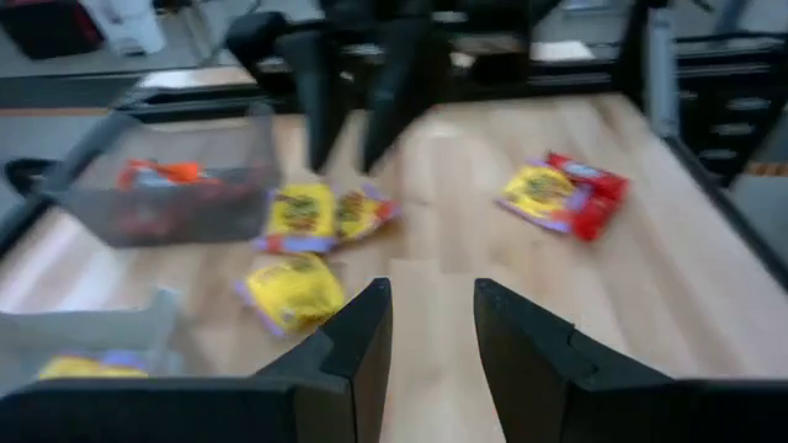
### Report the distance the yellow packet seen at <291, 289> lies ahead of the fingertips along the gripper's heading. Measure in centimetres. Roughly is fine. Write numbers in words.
Twenty centimetres

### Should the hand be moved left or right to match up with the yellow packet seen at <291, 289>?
Left

